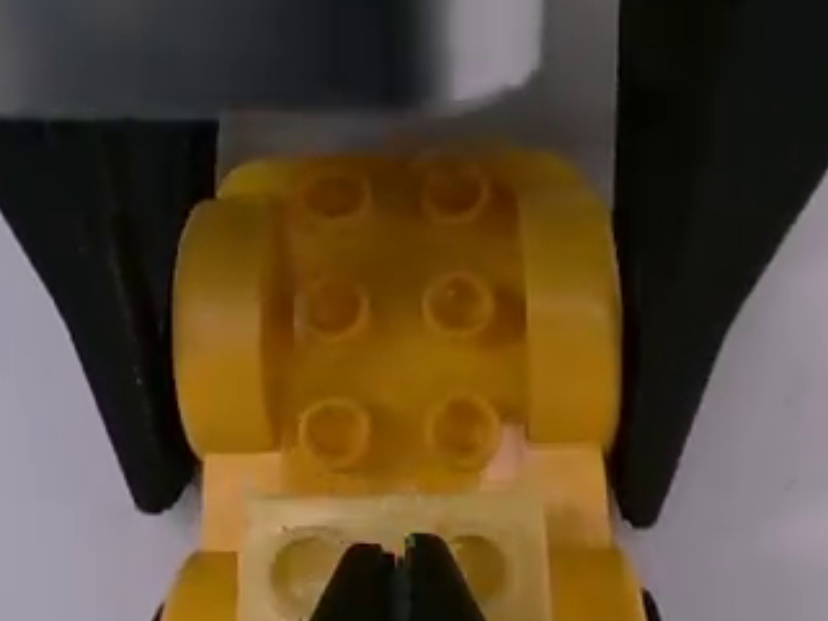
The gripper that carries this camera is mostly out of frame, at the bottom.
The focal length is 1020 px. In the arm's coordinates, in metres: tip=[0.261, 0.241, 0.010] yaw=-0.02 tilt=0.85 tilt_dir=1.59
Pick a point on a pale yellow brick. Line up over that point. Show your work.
Pale yellow brick: at (517, 588)
Spot straight below the gripper: (413, 613)
Error right in the image ≈ 0.012 m
Error up in the image ≈ 0.001 m
Image right, in the arm's axes = (cos(yaw), sin(yaw)) = (cos(-0.02), sin(-0.02)) = (1.000, -0.020)
Image up, in the arm's axes = (-sin(yaw), cos(yaw)) = (0.020, 1.000)
Move = error right × image right + error up × image up = 0.012 × (1.000, -0.020) + 0.001 × (0.020, 1.000) = (0.012, 0.001) m
New position = tip + move = (0.261, 0.241) + (0.012, 0.001) = (0.273, 0.242) m
Length of the move = √(0.012² + 0.001²) = 0.012 m
Already lined up (within 0.02 m)? 0.012 < 0.02, so yes
